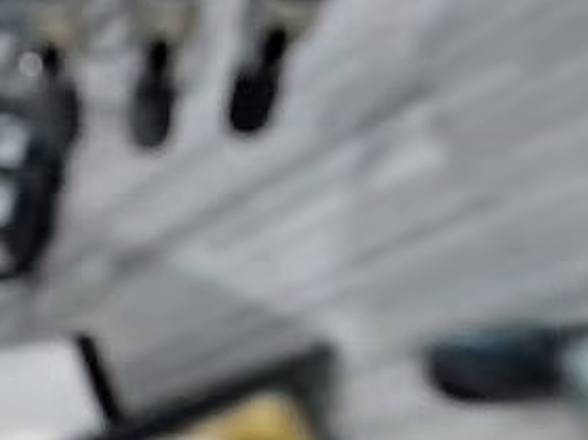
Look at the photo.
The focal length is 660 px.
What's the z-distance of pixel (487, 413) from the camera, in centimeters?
70.5 centimeters.

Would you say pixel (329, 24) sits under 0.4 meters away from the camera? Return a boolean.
False

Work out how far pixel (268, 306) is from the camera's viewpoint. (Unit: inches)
31.5 inches.

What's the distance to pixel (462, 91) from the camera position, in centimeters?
72.5 centimeters.

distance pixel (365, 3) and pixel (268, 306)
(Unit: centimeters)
34.8 centimeters.

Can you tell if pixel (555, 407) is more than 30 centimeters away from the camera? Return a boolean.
True

